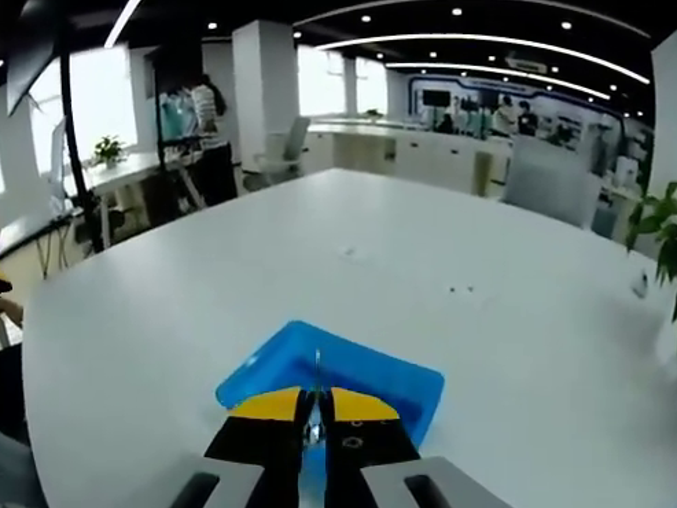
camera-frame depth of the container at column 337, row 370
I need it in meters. 0.29 metres
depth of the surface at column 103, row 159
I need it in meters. 2.05 metres
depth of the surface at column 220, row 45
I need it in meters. 3.37 metres
